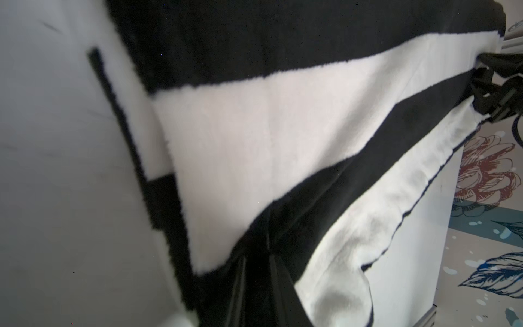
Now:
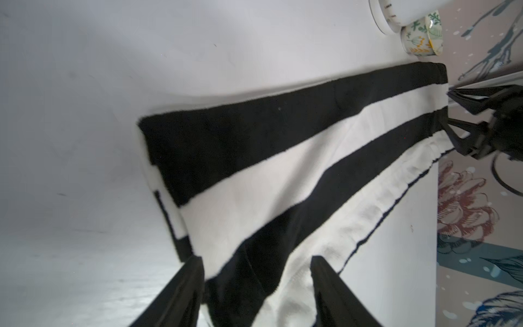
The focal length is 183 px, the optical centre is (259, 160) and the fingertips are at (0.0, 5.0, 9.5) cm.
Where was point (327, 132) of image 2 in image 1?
[401, 50]
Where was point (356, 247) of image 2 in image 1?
[402, 219]
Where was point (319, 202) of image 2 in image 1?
[373, 154]
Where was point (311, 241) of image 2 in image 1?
[357, 208]
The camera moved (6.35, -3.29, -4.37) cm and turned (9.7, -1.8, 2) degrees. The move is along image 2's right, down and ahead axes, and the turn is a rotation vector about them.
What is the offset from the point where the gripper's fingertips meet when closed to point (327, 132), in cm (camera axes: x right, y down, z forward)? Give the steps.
Match in image 1: (401, 50)
Lens distortion: small
Without the rotation = (401, 50) rotated by (-9.7, 1.8, -2) degrees = (395, 82)
Disparity in x = 395 - 327 = 68 px
Pixels from centre = 395 - 259 = 136 px
Depth = (focal length · move right - pixels from centre · move ahead) / disparity = (183 · 6.35 - 136 · (-4.37)) / 68 = (1162.05 - (-594.32)) / 68 = 1756.37 / 68 = 25.8 cm
Right of the camera ≈ 9.5 cm
Down from the camera ≈ -3.6 cm
Offset = (right, down, depth) - fingertips = (9.5, -3.6, 25.8) - (0.0, 5.0, 9.5) = (9.5, -8.6, 16.3) cm
Between the fingers? no
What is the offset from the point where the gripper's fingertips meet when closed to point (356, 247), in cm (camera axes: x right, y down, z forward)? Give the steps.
Match in image 1: (402, 219)
Lens distortion: small
Without the rotation = (402, 219) rotated by (-9.7, 1.8, -2) degrees = (425, 252)
Disparity in x = 425 - 356 = 69 px
Pixels from centre = 425 - 259 = 166 px
Depth = (focal length · move right - pixels from centre · move ahead) / disparity = (183 · 6.35 - 166 · (-4.37)) / 69 = (1162.05 - (-725.42)) / 69 = 1887.47 / 69 = 27.4 cm
Right of the camera ≈ 14.6 cm
Down from the camera ≈ 12.3 cm
Offset = (right, down, depth) - fingertips = (14.6, 12.3, 27.4) - (0.0, 5.0, 9.5) = (14.6, 7.3, 17.9) cm
Between the fingers? no
